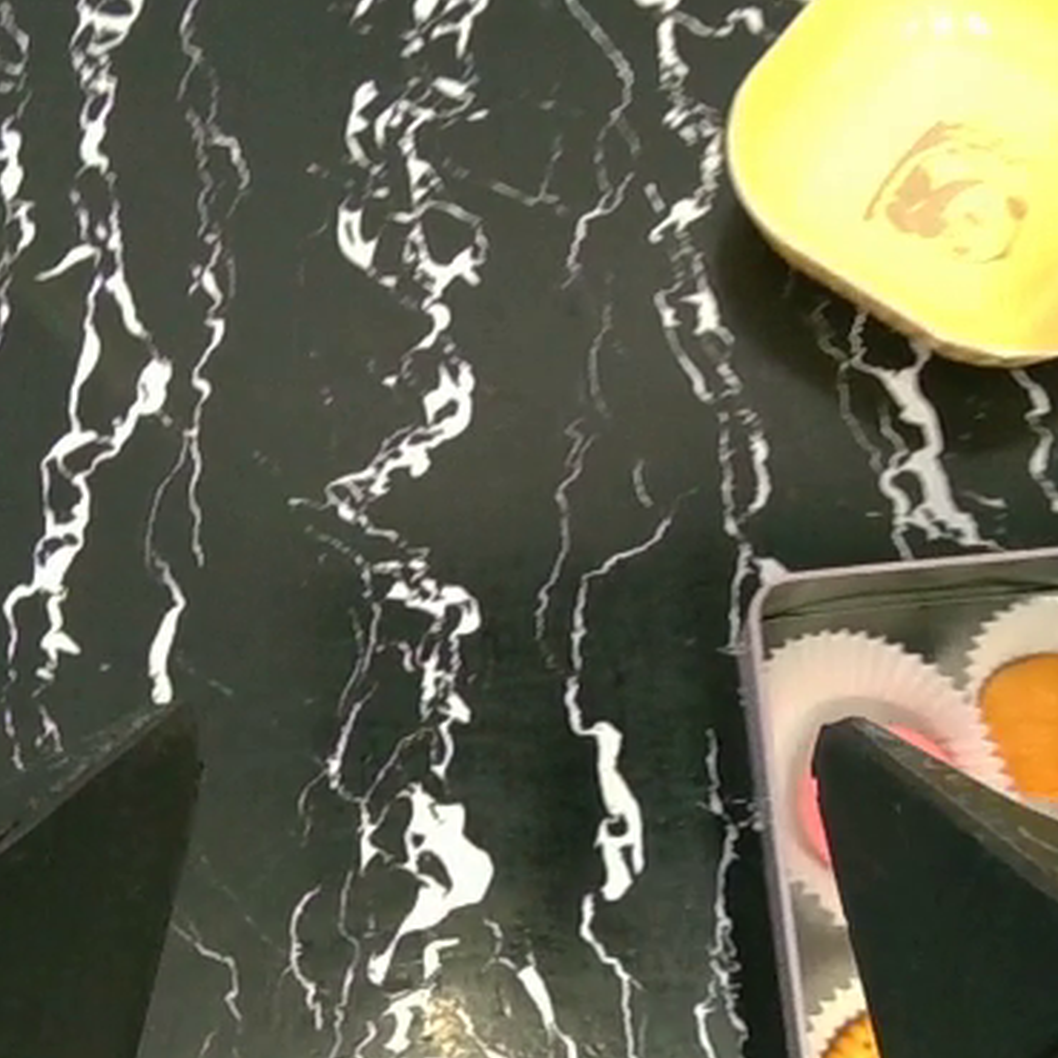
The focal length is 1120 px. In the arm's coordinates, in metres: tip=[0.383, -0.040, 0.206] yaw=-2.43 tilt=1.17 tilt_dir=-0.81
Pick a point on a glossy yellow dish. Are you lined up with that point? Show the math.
Glossy yellow dish: pixel (996, 130)
Spot straight below the gripper: (585, 853)
Error right in the image ≈ 0.142 m
Error up in the image ≈ 0.242 m
Image right, in the arm's axes = (cos(yaw), sin(yaw)) = (cos(-2.43), sin(-2.43)) = (-0.757, -0.653)
Image up, in the arm's axes = (-sin(yaw), cos(yaw)) = (0.653, -0.757)
Move = error right × image right + error up × image up = 0.142 × (-0.757, -0.653) + 0.242 × (0.653, -0.757) = (0.051, -0.276) m
Goal = tip + move = (0.383, -0.040) + (0.051, -0.276) = (0.434, -0.316) m
Length of the move = √(0.051² + (-0.276)²) = 0.281 m
Lined up (within 0.02 m)? 0.281 ≥ 0.02, so no
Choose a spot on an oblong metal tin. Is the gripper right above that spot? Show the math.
Oblong metal tin: pixel (766, 847)
Spot straight below the gripper: (585, 853)
Error right in the image ≈ 0.052 m
Error up in the image ≈ 0.000 m
Image right, in the arm's axes = (cos(yaw), sin(yaw)) = (cos(-2.43), sin(-2.43)) = (-0.757, -0.653)
Image up, in the arm's axes = (-sin(yaw), cos(yaw)) = (0.653, -0.757)
Move = error right × image right + error up × image up = 0.052 × (-0.757, -0.653) + 0.000 × (0.653, -0.757) = (-0.039, -0.034) m
Goal = tip + move = (0.383, -0.040) + (-0.039, -0.034) = (0.344, -0.074) m
Length of the move = √((-0.039)² + (-0.034)²) = 0.052 m
Lined up (within 0.02 m)? 0.052 ≥ 0.02, so no
